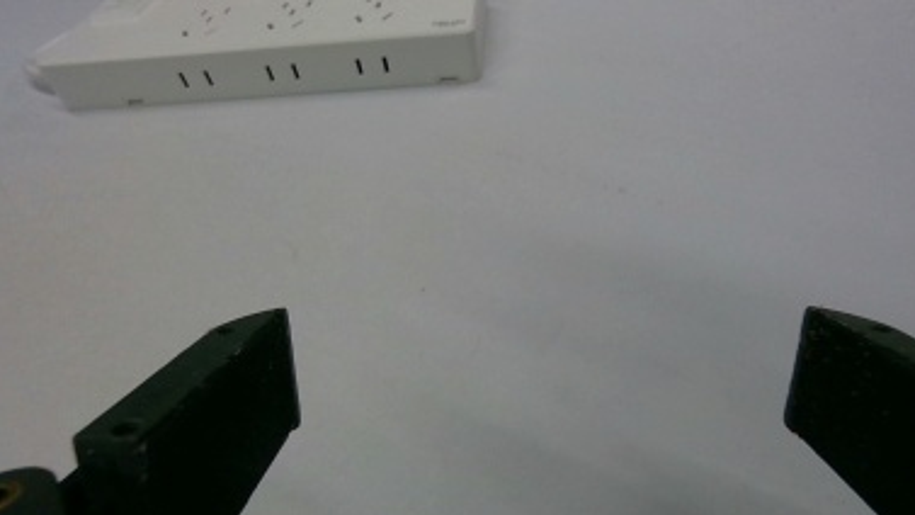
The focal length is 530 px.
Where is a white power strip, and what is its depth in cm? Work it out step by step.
Pixel: (158, 52)
Endpoints: (34, 57), (482, 35)
Size in pixels = sqrt((482 - 34)^2 + (57 - 35)^2) = 449 px
Actual size: about 21.9 cm
Distance from the camera = focal length * actual size / size in pixels = 530 * 21.9 / 449 = 25.9 cm
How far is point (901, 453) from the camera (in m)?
0.07
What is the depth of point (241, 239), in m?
0.19
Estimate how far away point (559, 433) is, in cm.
13.5
